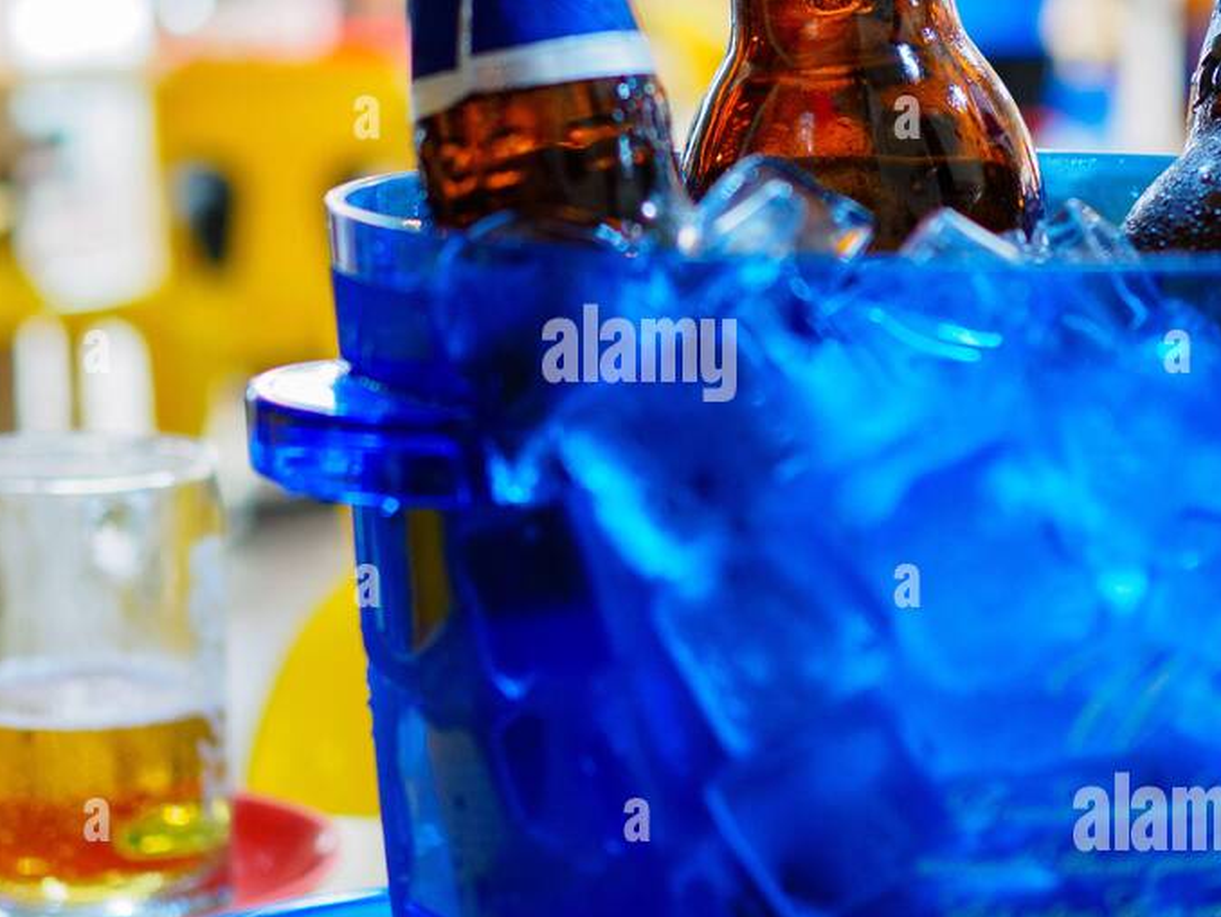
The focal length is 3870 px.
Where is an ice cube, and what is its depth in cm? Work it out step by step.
Pixel: (827, 818)
Endpoints: (739, 862), (921, 771)
Apparent size = √((921 - 739)² + (862 - 771)²) = 203 px
Physical size ≈ 3.5 cm
Depth = focal length · physical size / apparent size = 3870 · 3.5 / 203 = 66.7 cm
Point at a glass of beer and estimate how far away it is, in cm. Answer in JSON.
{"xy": [80, 681], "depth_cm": 100.1}
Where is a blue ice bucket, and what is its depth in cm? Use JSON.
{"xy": [957, 708], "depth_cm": 65.5}
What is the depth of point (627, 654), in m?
0.666
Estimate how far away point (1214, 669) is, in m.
0.659
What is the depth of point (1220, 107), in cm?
80.0
